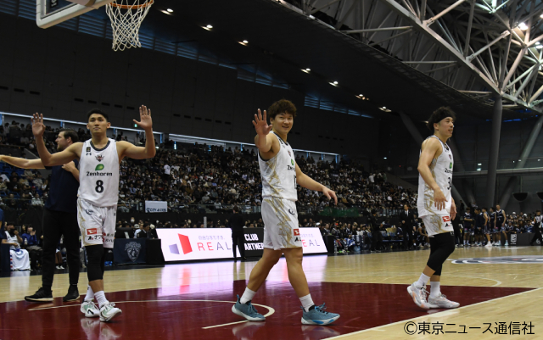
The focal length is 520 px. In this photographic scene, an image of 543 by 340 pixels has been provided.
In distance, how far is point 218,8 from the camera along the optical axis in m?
24.5

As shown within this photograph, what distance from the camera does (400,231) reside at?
28.5m

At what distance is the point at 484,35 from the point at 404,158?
63.7ft

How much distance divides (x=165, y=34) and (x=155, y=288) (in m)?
27.1

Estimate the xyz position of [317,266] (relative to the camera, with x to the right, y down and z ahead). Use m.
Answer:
(1.19, 2.49, 13.32)

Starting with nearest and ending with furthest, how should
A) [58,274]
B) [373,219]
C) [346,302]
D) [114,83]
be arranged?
1. [346,302]
2. [58,274]
3. [373,219]
4. [114,83]

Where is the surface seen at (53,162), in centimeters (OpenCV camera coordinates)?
(-229, -8, 546)

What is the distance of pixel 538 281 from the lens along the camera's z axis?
797 centimetres

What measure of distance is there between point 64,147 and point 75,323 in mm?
2605

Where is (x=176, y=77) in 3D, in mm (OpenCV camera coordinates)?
(-6519, -6317, 35375)

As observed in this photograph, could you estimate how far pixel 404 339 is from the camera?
375 cm

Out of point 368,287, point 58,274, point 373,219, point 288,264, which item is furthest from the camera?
point 373,219

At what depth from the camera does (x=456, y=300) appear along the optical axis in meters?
5.95

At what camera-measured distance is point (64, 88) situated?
31.0m

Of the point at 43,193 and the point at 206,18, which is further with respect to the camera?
the point at 206,18

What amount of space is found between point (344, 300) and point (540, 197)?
41.9m

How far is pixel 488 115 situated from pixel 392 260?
32.3 meters

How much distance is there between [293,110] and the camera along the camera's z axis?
5.11 m

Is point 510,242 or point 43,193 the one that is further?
point 510,242

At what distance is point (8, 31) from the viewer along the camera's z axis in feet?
93.0

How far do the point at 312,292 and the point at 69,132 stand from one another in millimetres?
3879

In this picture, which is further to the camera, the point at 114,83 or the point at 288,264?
the point at 114,83

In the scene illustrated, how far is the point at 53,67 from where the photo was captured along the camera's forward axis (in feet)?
99.7
